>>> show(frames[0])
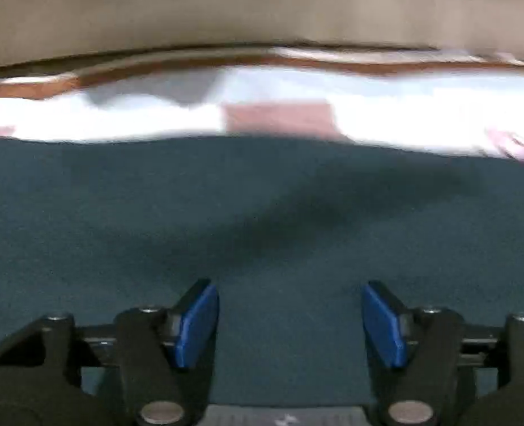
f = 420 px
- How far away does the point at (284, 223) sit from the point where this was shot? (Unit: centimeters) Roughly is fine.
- I'd say 18 cm.
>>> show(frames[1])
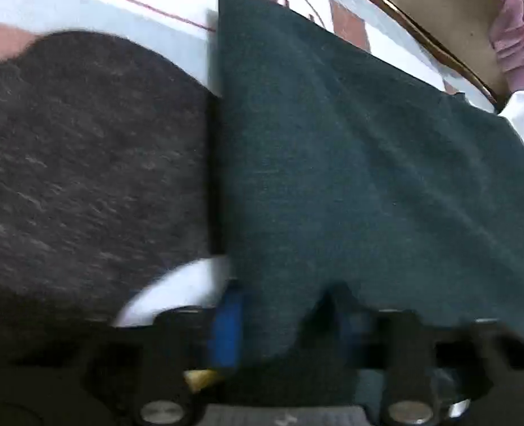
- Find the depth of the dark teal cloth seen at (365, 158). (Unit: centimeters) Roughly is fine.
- Maybe 20 cm.
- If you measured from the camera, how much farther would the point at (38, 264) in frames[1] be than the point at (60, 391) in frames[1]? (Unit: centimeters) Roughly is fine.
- The point at (38, 264) in frames[1] is 6 cm farther back.
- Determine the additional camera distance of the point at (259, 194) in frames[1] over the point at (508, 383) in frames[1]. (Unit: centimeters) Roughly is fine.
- Roughly 9 cm.
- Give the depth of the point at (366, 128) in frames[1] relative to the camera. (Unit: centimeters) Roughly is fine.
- It's 20 cm away.
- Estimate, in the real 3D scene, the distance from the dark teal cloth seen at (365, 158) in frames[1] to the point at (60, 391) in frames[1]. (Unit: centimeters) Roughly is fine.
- I'd say 17 cm.
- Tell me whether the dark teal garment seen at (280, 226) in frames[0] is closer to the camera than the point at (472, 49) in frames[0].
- yep
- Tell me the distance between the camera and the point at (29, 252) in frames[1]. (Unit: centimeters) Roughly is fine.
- Around 12 cm.
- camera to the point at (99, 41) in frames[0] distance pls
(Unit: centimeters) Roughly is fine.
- Depth: 30 cm.
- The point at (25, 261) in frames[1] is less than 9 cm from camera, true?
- nope
